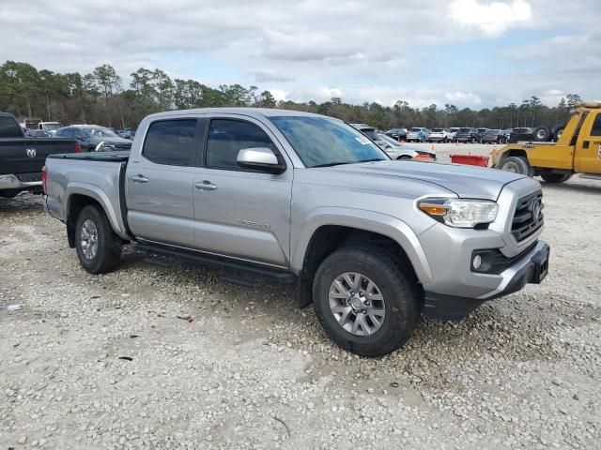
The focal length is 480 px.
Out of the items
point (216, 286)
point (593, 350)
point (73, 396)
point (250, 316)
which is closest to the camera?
point (73, 396)

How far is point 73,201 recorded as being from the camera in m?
5.73

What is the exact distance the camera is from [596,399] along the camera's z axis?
3051 millimetres

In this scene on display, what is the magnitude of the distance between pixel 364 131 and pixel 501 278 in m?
10.8

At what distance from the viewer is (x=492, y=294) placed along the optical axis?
3.16m

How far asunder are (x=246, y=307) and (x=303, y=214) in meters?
1.38

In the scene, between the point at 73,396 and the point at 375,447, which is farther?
the point at 73,396

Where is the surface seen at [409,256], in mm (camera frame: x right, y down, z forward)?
(726, 209, 3180)

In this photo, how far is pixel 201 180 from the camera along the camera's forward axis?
14.2 feet

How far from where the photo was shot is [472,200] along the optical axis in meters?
3.15

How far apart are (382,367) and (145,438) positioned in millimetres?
1669

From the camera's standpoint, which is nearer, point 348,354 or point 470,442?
point 470,442

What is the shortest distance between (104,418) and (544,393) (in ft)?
9.14

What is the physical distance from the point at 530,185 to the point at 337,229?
1.52 m

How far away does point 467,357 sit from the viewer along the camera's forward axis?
3598 millimetres

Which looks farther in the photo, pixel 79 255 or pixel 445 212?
pixel 79 255

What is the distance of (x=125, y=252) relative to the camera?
6.55 m

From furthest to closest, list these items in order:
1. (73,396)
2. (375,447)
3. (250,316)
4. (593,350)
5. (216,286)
(216,286) > (250,316) > (593,350) > (73,396) > (375,447)

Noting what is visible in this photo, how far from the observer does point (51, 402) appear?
305 centimetres

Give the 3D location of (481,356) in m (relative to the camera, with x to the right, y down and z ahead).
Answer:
(1.36, 0.99, 3.61)

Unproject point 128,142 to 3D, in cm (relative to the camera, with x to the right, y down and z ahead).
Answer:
(-604, -288, 1678)

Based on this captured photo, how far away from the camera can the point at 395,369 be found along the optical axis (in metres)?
3.44

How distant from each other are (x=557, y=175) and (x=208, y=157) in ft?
39.1
